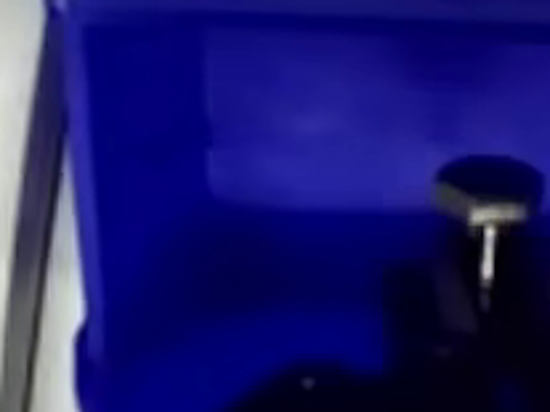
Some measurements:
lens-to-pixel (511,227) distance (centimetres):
17
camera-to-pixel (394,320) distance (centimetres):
16
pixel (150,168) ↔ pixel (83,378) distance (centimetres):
5
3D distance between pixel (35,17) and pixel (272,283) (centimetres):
8
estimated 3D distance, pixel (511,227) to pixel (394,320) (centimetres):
3
